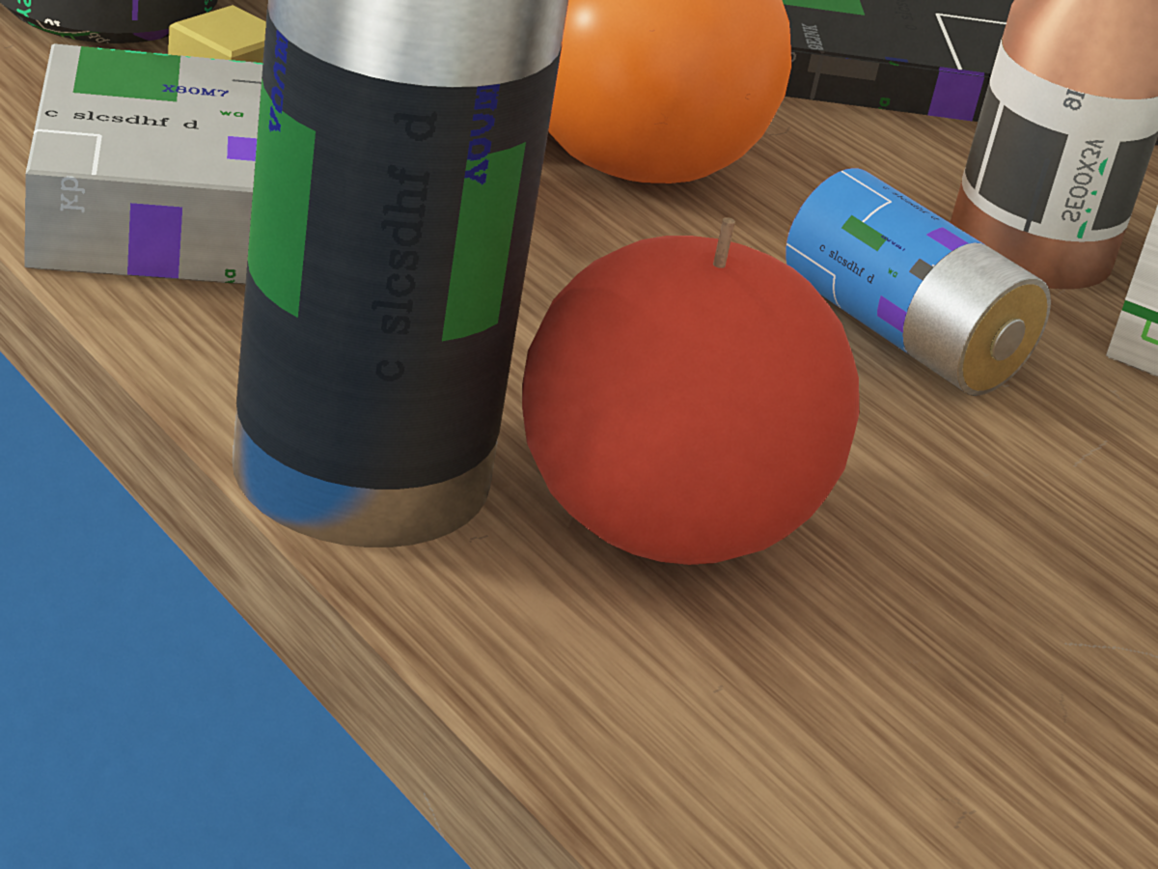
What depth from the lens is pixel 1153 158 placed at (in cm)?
66.8

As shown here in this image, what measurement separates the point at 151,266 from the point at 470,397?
120 millimetres

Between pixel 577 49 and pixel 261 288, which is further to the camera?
pixel 577 49

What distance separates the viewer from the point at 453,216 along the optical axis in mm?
403

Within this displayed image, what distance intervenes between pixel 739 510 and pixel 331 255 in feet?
0.309

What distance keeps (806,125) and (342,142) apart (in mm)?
281

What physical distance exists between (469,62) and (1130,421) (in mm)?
225

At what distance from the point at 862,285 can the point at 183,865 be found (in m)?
0.979

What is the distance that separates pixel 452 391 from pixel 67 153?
0.137 meters

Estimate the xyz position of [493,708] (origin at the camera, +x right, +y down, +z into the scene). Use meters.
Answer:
(-0.016, 0.052, 0.409)

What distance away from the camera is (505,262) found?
41.9 cm

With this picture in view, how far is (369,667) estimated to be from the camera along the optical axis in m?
0.424

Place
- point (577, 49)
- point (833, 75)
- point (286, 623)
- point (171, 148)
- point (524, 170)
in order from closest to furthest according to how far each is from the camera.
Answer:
1. point (524, 170)
2. point (286, 623)
3. point (171, 148)
4. point (577, 49)
5. point (833, 75)

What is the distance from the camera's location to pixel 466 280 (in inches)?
16.28

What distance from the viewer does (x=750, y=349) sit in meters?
0.418

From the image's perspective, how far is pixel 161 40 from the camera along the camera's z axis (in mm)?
628

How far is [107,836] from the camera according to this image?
1410mm

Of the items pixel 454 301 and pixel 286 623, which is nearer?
pixel 454 301

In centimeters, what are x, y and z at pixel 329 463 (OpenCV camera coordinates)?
(-5.0, 0.6, 43.2)

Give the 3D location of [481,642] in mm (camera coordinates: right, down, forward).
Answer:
(-19, 41, 424)

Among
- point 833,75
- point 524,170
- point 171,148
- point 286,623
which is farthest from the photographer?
point 833,75

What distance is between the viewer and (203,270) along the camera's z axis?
518mm
